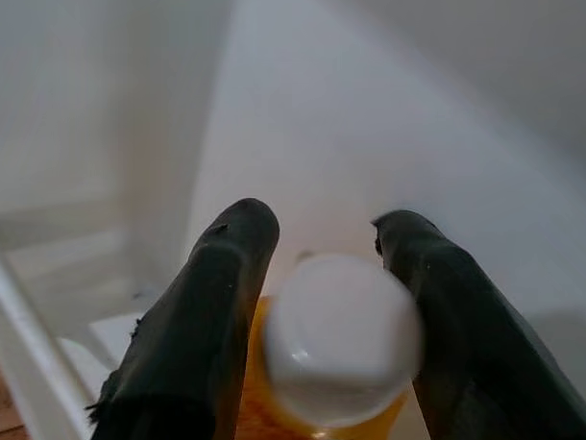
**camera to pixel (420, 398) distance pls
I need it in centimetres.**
~7.6 centimetres

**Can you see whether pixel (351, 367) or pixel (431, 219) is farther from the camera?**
Pixel (431, 219)

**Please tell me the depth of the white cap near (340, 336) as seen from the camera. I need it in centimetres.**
~6.7 centimetres

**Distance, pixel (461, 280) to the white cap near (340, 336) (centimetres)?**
~2.5 centimetres

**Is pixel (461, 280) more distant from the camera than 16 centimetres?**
No

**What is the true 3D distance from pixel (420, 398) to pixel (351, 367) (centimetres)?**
~2.1 centimetres

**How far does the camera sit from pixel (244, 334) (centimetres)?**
~7.1 centimetres

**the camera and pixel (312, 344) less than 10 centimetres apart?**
Yes

